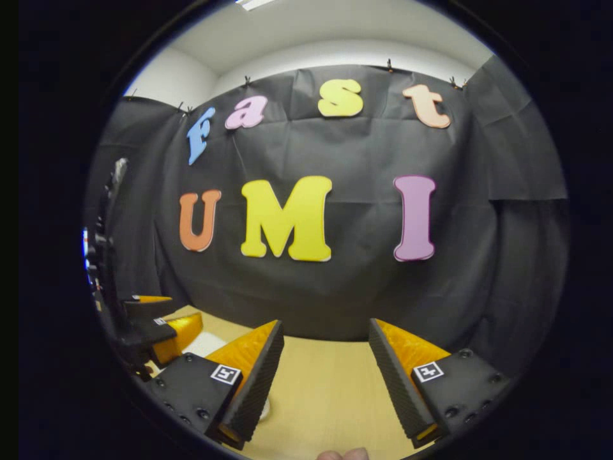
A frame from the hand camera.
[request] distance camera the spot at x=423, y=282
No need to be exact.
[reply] approx. 0.63 metres
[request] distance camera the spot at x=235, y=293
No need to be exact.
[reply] approx. 0.82 metres
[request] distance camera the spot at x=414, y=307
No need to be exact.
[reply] approx. 0.64 metres
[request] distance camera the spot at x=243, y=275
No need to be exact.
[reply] approx. 0.80 metres
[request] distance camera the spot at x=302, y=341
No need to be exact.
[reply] approx. 0.71 metres
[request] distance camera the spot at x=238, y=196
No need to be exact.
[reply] approx. 0.83 metres
